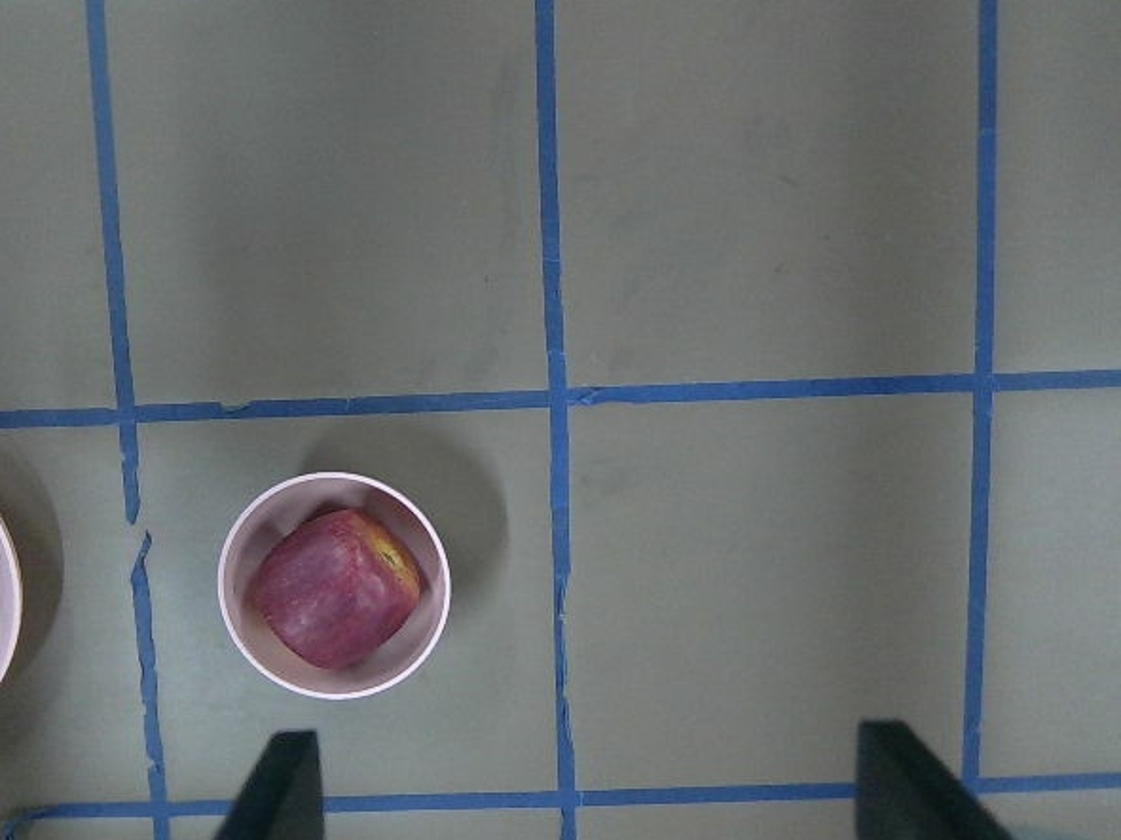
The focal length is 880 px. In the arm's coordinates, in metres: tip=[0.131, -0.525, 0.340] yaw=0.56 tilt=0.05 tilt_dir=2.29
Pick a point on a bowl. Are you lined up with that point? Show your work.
Bowl: pixel (300, 497)
Where the gripper would land: (550, 499)
Offset right in the picture ≈ -0.136 m
Offset up in the picture ≈ 0.006 m
Picture right, in the arm's axes = (cos(yaw), sin(yaw)) = (cos(0.56), sin(0.56)) = (0.847, 0.531)
Picture up, in the arm's axes = (-sin(yaw), cos(yaw)) = (-0.531, 0.847)
Move = offset right * picture right + offset up * picture up = -0.136 * (0.847, 0.531) + 0.006 * (-0.531, 0.847) = (-0.118, -0.067) m
New position = tip + move = (0.131, -0.525) + (-0.118, -0.067) = (0.013, -0.592) m
Distance to move = sqrt((-0.118)^2 + (-0.067)^2) = 0.136 m
Lined up (within 0.02 m)? 0.136 >= 0.02, so no
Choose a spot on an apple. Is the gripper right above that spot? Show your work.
Apple: pixel (334, 588)
Where the gripper would land: (550, 499)
Offset right in the picture ≈ -0.112 m
Offset up in the picture ≈ -0.037 m
Picture right, in the arm's axes = (cos(yaw), sin(yaw)) = (cos(0.56), sin(0.56)) = (0.847, 0.531)
Picture up, in the arm's axes = (-sin(yaw), cos(yaw)) = (-0.531, 0.847)
Move = offset right * picture right + offset up * picture up = -0.112 * (0.847, 0.531) + (-0.037) * (-0.531, 0.847) = (-0.075, -0.091) m
New position = tip + move = (0.131, -0.525) + (-0.075, -0.091) = (0.056, -0.616) m
Distance to move = sqrt((-0.075)^2 + (-0.091)^2) = 0.118 m
Lined up (within 0.02 m)? 0.118 >= 0.02, so no
